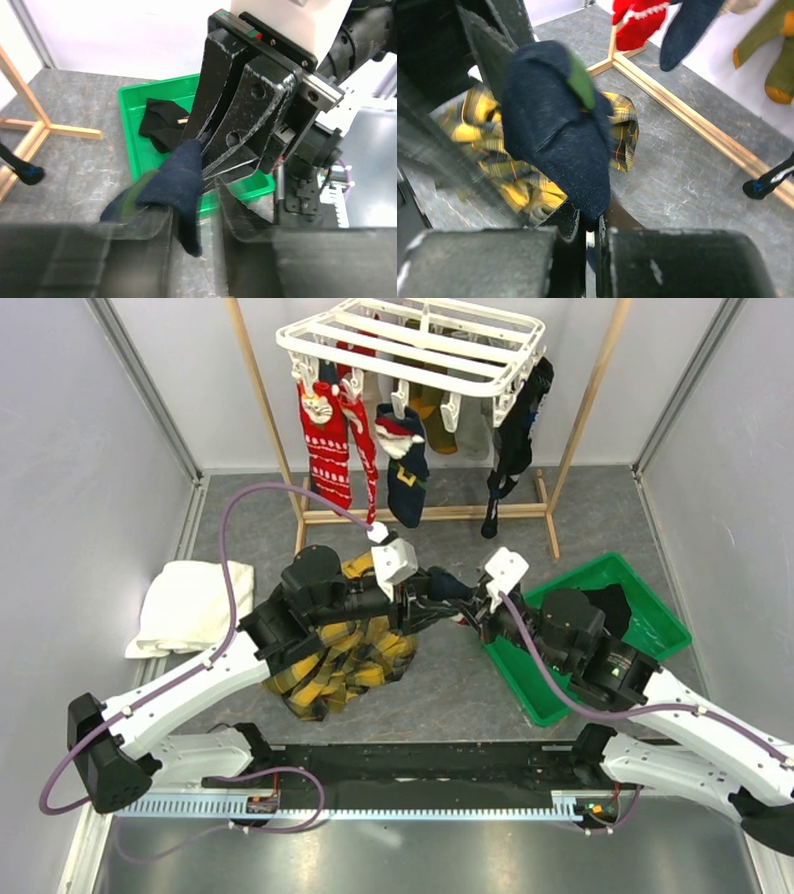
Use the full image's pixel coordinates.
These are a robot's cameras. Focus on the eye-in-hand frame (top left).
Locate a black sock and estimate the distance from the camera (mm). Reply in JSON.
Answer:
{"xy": [162, 122], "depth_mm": 597}

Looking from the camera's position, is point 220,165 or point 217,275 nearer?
point 220,165

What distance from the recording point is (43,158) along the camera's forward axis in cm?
56.2

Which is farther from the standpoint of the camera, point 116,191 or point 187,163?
point 116,191

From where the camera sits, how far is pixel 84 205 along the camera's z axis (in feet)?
1.61

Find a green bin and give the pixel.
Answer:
[129, 122]

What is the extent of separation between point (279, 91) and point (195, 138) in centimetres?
6.6

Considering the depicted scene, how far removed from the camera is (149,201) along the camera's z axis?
10.0 centimetres

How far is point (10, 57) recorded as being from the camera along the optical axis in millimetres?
692

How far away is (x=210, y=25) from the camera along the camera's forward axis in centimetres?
13.7

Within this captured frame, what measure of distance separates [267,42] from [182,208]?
0.09 meters

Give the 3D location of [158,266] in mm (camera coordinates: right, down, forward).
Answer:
(-12, 35, 75)

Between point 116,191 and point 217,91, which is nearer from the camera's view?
point 217,91

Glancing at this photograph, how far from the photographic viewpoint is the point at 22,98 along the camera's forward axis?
20.54 inches

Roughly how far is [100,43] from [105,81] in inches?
4.38

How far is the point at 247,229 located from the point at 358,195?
547 millimetres

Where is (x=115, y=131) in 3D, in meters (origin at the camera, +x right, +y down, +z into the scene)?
(-0.202, -0.045, 0.614)

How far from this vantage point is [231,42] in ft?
0.41

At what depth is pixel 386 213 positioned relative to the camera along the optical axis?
0.49 meters
